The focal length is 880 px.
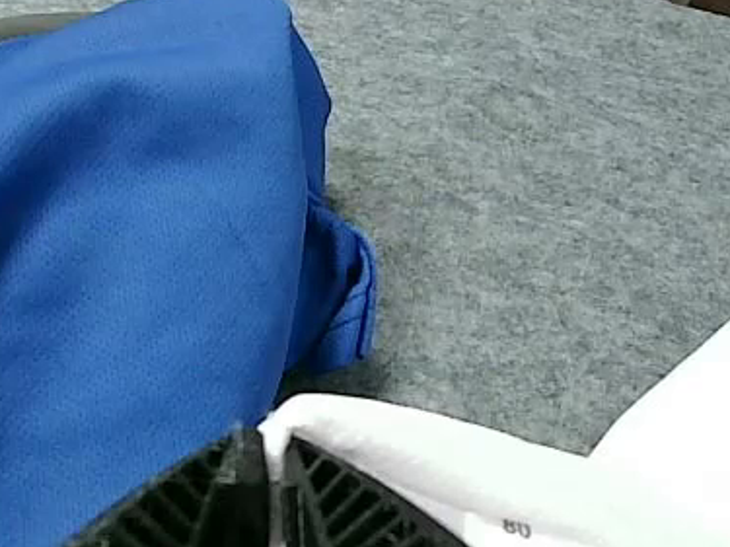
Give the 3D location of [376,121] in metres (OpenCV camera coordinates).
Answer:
(0.004, -0.054, 0.317)

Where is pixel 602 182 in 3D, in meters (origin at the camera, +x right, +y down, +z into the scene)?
(0.076, -0.029, 0.291)

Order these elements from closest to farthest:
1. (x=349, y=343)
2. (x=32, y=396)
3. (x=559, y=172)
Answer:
(x=32, y=396), (x=349, y=343), (x=559, y=172)

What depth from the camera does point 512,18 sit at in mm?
364

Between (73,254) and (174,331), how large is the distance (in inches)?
1.15

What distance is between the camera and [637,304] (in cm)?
25.8

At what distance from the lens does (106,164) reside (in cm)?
19.5

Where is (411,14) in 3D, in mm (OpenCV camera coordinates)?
(19, -106, 369)

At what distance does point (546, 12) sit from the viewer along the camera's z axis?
367mm

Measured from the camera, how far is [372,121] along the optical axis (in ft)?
1.042

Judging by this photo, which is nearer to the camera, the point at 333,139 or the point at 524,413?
the point at 524,413

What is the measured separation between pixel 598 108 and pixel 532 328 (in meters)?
0.108

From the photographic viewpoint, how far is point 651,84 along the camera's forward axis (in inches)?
12.98

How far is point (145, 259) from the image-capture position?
189 mm

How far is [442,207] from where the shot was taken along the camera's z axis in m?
0.282

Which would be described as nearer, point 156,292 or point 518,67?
point 156,292

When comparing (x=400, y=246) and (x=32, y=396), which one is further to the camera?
(x=400, y=246)

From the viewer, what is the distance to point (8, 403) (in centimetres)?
18.0

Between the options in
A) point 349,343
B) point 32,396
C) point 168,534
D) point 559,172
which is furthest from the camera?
point 559,172

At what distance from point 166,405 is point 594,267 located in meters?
0.141

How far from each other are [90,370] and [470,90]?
0.195 m

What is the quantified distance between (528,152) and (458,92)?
0.137ft
